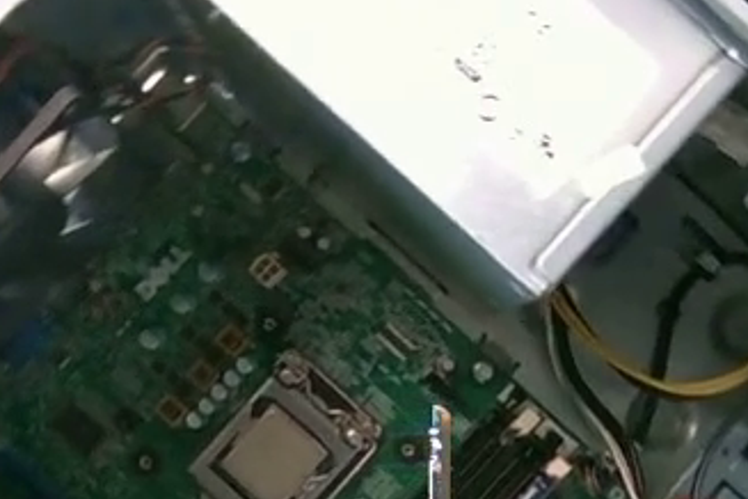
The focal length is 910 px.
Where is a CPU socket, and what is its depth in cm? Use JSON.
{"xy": [298, 438], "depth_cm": 36.0}
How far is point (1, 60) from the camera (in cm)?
22.1
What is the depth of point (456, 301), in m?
0.371
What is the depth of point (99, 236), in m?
0.315
